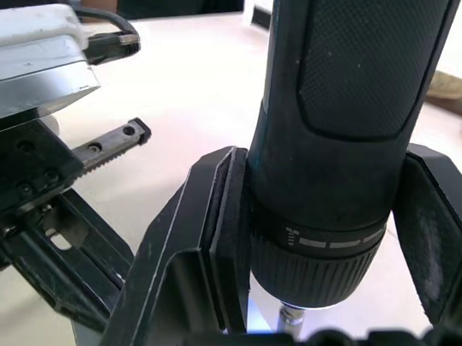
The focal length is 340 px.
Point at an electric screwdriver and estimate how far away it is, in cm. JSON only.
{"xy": [364, 9], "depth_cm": 5.8}
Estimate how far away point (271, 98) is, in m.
0.07
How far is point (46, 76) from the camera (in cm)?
9.5
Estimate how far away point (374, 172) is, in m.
0.07
